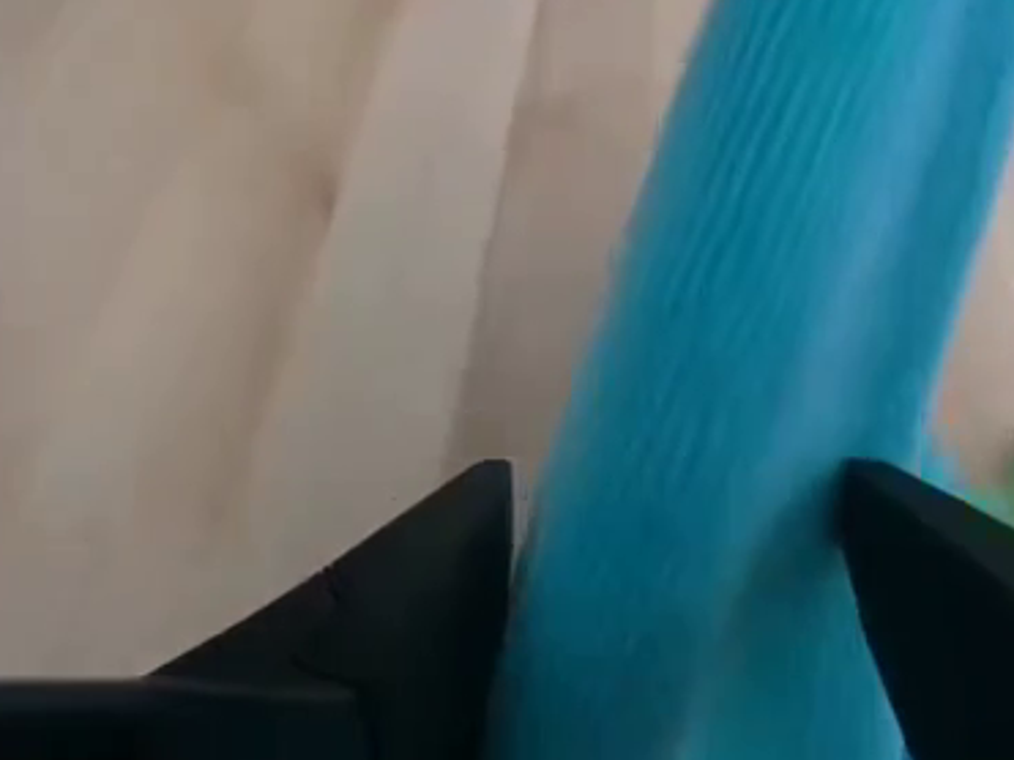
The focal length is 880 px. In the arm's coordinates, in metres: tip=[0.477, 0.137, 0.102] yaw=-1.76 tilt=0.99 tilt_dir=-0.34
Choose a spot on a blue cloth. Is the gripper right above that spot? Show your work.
Blue cloth: at (690, 706)
Where the gripper would land: (693, 491)
Error right in the image ~ -0.004 m
Error up in the image ~ -0.026 m
Image right, in the arm's axes = (cos(yaw), sin(yaw)) = (cos(-1.76), sin(-1.76)) = (-0.188, -0.982)
Image up, in the arm's axes = (-sin(yaw), cos(yaw)) = (0.982, -0.188)
Move = error right * image right + error up * image up = -0.004 * (-0.188, -0.982) + (-0.026) * (0.982, -0.188) = (-0.025, 0.009) m
Target = tip + move = (0.477, 0.137) + (-0.025, 0.009) = (0.452, 0.146) m
Length of the move = sqrt((-0.025)**2 + 0.009**2) = 0.027 m
Lined up (within 0.02 m)? 0.027 >= 0.02, so no
